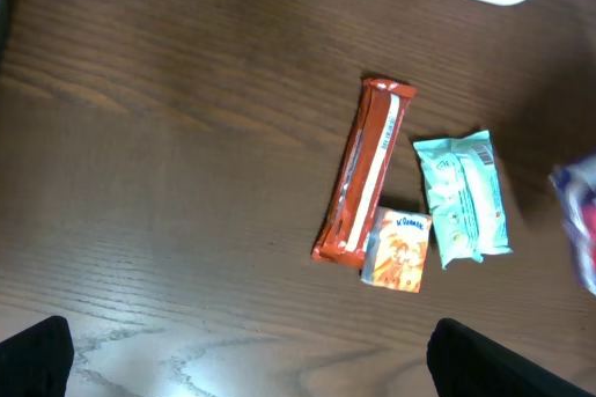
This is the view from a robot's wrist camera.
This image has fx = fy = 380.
the mint-green sachet length estimate (cm): 11.6
depth at the mint-green sachet (cm): 34.3
3D dist the mint-green sachet near (457, 159) to the barcode near (480, 148) (cm): 2.1
